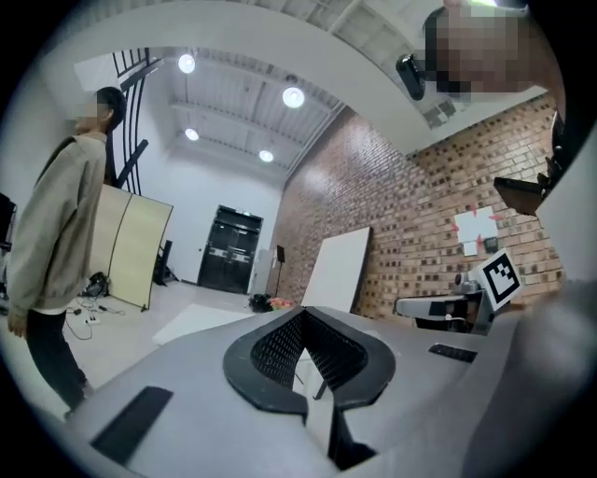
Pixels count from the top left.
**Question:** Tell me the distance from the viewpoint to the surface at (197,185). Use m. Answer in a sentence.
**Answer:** It's about 4.76 metres away.

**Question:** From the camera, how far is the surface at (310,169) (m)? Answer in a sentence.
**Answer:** The camera is 3.94 metres from the surface at (310,169).

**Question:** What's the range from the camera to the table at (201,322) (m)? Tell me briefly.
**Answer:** Looks like 0.64 metres.

